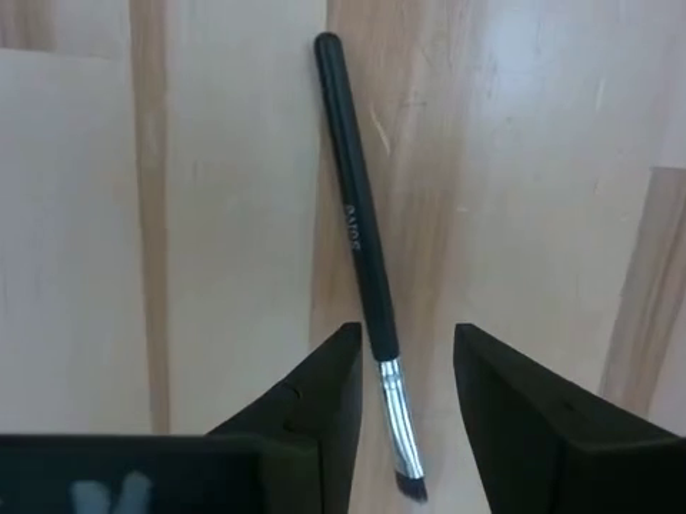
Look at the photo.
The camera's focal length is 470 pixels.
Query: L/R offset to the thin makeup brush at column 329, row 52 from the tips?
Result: left: 0.018 m
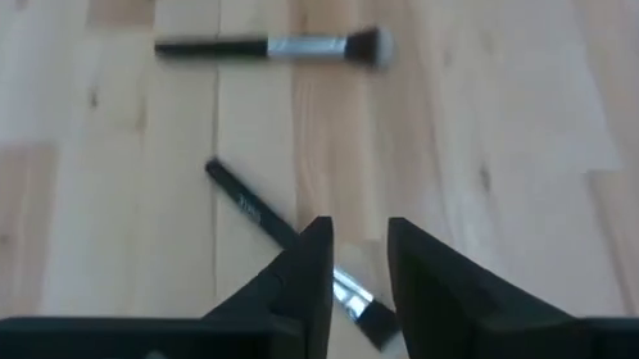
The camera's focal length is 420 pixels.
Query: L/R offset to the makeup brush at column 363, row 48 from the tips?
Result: right: 0.015 m
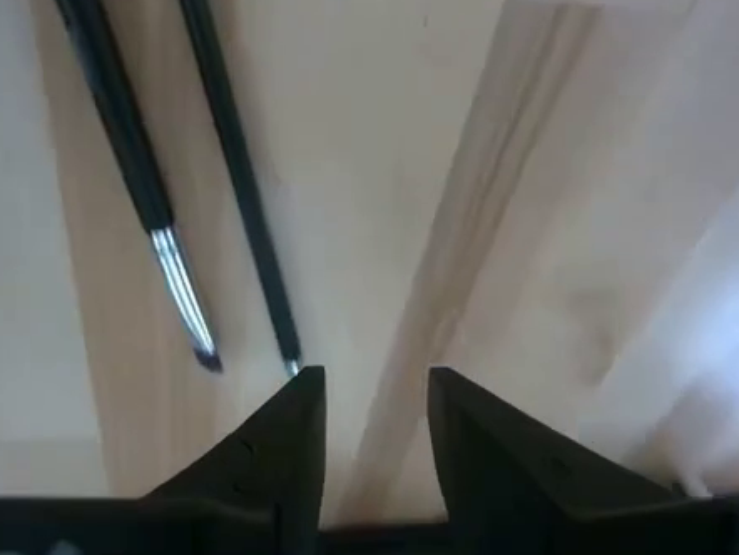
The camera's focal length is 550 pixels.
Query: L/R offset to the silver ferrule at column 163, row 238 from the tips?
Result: left: 0.048 m
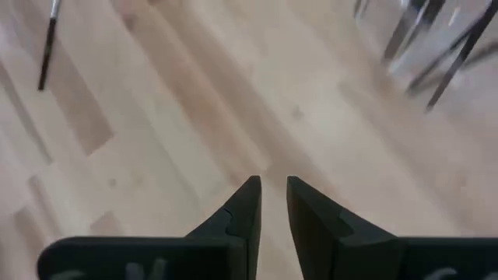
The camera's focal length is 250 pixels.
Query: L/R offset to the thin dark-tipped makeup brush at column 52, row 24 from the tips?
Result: left: 0.288 m
